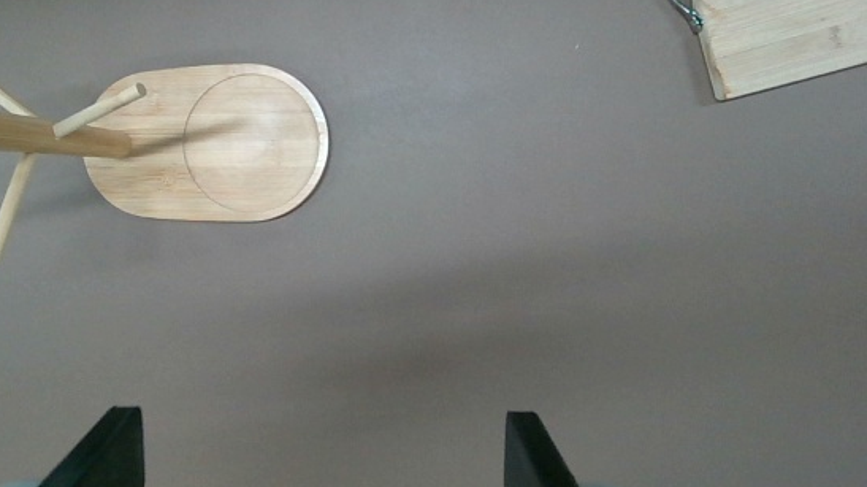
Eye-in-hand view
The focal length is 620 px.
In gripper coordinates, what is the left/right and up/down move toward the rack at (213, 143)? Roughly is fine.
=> left by 5 inches / up by 3 inches
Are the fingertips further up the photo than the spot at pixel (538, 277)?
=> no
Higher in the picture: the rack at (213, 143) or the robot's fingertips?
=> the rack at (213, 143)
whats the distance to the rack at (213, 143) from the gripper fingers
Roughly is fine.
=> 16 inches
